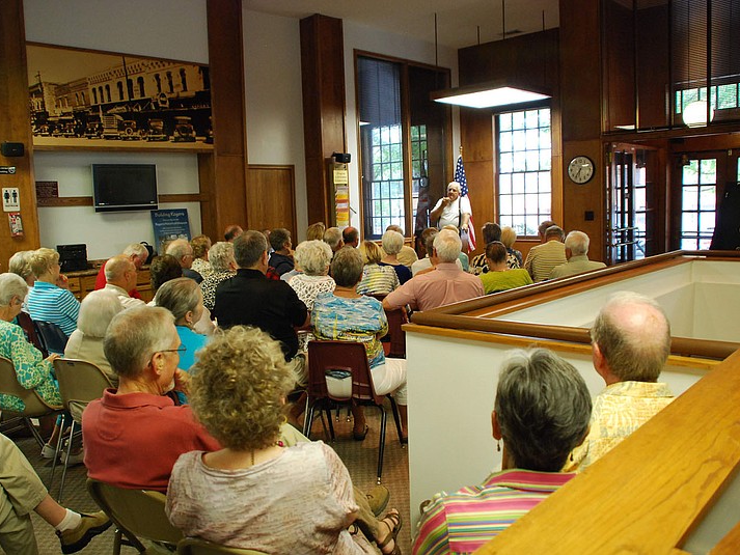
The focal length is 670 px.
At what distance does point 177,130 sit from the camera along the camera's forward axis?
8443 mm

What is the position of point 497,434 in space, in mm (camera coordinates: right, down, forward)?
(299, 367, 1582)

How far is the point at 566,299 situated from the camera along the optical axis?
346 centimetres

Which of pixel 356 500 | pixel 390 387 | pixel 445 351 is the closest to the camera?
pixel 356 500

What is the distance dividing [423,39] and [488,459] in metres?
10.0

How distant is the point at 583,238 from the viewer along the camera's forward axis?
5.50m

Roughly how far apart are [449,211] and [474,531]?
9.28 metres

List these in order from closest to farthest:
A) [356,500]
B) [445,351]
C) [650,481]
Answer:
[650,481], [356,500], [445,351]

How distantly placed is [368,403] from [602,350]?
6.19 feet

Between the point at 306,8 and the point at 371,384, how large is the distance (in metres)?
7.36

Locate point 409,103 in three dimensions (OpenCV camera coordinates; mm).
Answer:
(667, -2952, 11404)

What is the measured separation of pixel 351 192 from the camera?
10.5 m

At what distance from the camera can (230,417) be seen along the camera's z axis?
5.48ft

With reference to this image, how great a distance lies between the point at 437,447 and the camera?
2824 millimetres

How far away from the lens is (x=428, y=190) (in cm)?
1184

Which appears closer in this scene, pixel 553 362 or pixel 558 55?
pixel 553 362

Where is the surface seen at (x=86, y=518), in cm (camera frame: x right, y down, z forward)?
(-116, 99, 274)

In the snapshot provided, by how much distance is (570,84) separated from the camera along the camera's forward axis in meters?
9.58

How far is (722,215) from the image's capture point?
6885 millimetres

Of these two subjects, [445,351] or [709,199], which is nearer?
[445,351]

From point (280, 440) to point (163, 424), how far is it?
36 cm

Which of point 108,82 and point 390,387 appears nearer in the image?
point 390,387

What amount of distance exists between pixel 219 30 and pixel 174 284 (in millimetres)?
6620
